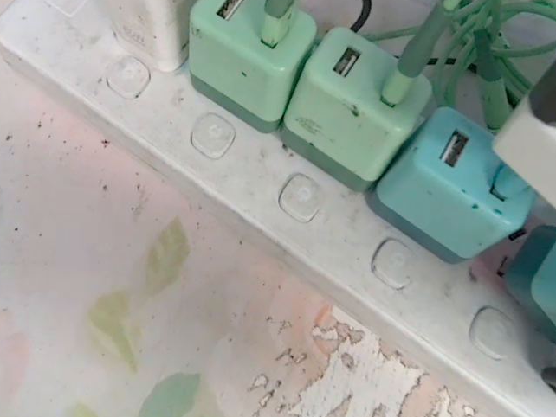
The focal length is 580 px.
Which edge of the image, left or right, should be trimmed inward to remove the pale green adapter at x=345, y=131 while keeping the plug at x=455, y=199? Answer: left
Quick one: tapping the plug to move it farther from the pale green adapter. right or left side, as seen in the image? Answer: left
